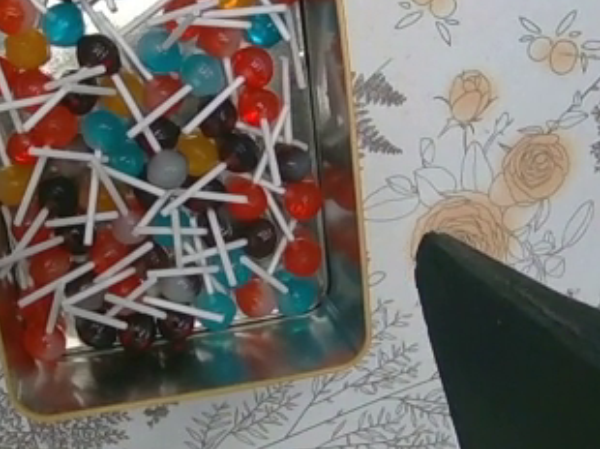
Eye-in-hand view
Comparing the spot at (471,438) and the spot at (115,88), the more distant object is the spot at (115,88).
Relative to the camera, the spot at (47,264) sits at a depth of 25.3 centimetres.
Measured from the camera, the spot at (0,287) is 23.1 centimetres away.
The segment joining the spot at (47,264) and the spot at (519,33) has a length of 19.0 centimetres.
